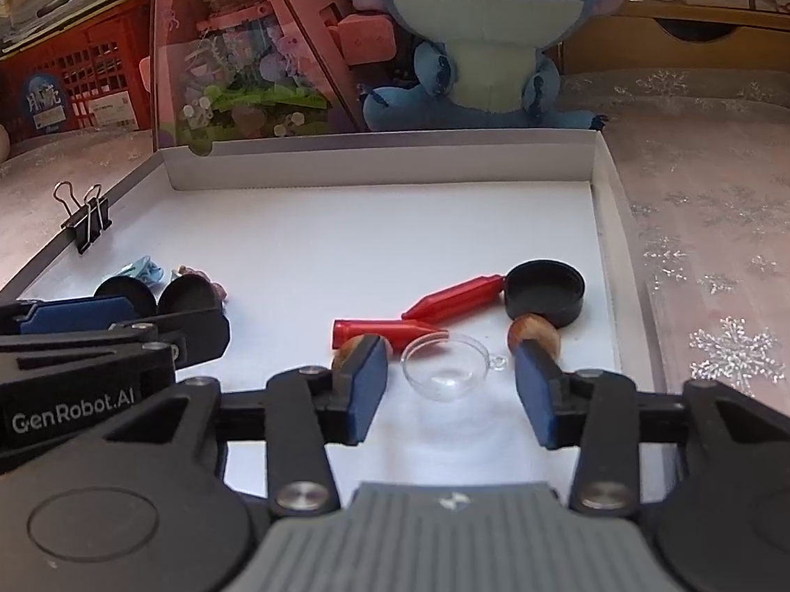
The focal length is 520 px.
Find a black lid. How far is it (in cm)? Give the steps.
Location: (543, 291)
Opposite edges: (502, 284), (583, 299)
Size in pixels = sqrt((583 - 502)^2 + (299 - 284)^2) = 82 px
Actual size: about 3.4 cm
Distance from the camera = focal length * actual size / size in pixels = 520 * 3.4 / 82 = 21.6 cm
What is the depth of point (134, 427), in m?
0.068
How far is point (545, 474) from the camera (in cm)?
14.9
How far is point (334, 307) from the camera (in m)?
0.224
